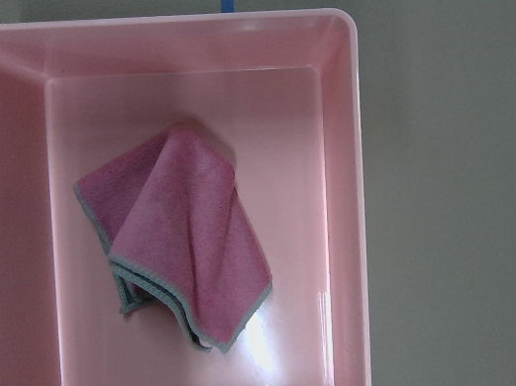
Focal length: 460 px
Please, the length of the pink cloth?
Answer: 17.2cm
